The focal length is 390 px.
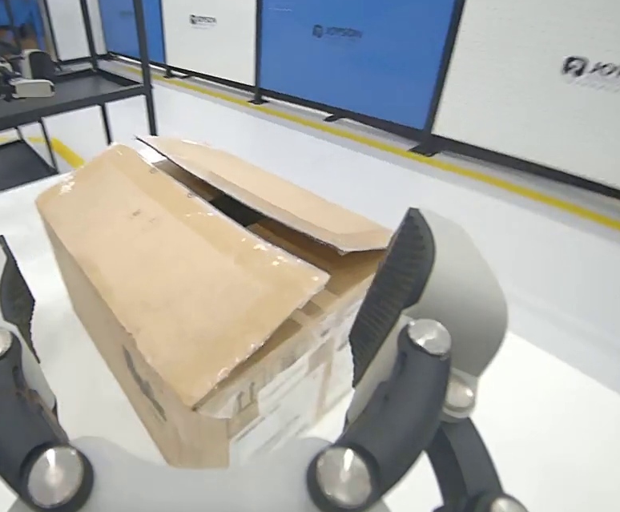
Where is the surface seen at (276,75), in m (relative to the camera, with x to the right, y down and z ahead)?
(-0.236, -1.383, 2.916)

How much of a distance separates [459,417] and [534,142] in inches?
97.14

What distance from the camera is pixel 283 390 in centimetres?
29.1

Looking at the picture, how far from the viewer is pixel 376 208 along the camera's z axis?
6.084 ft

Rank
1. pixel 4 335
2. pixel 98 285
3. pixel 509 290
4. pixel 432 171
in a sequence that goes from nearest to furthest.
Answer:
pixel 4 335 < pixel 98 285 < pixel 509 290 < pixel 432 171

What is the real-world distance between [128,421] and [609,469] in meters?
0.418

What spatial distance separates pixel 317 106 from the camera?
2831 millimetres

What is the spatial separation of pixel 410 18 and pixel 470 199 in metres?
1.133

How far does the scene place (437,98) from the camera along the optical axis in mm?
2350

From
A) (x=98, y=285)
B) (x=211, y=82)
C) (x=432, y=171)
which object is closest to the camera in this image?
(x=98, y=285)

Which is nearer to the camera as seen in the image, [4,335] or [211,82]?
[4,335]

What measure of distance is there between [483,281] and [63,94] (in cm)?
102.3

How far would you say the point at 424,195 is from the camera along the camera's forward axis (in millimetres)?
1965

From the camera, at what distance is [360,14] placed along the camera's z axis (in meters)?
2.344

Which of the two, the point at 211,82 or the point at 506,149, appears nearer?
the point at 506,149

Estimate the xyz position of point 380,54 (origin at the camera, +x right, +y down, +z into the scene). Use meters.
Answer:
(0.457, -1.241, 2.407)

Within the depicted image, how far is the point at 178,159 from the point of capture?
35.6 centimetres

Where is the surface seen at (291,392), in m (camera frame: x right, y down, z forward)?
(-0.015, 0.100, 0.304)

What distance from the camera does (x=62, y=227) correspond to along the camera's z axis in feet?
1.031

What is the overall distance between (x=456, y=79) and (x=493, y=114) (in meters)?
0.275

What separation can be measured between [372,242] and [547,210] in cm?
189.8

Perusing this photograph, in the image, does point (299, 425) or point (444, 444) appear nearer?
point (444, 444)

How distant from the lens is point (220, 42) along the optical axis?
9.945 feet
